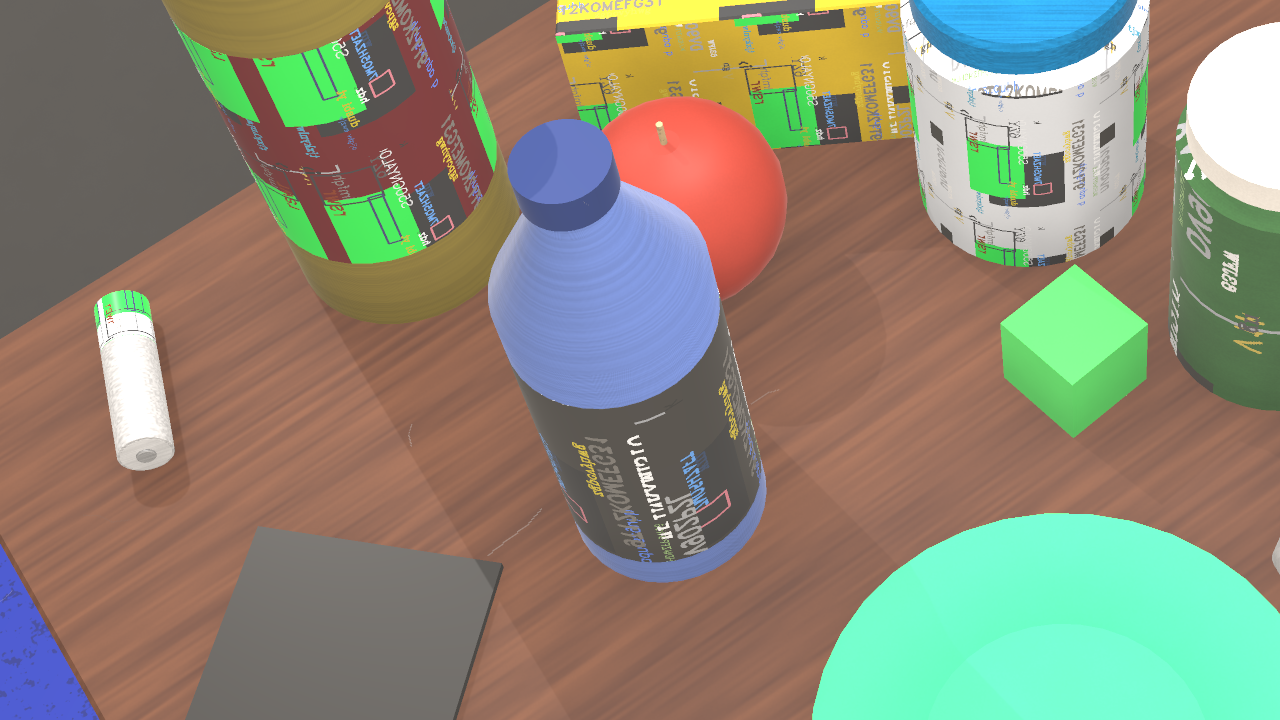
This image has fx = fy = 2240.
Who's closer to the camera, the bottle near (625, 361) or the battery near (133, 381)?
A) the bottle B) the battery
A
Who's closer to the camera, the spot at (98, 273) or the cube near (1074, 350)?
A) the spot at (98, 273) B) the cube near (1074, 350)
B
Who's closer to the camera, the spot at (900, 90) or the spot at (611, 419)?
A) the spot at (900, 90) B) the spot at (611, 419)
B
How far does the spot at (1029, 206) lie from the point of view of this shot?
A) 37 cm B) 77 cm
B
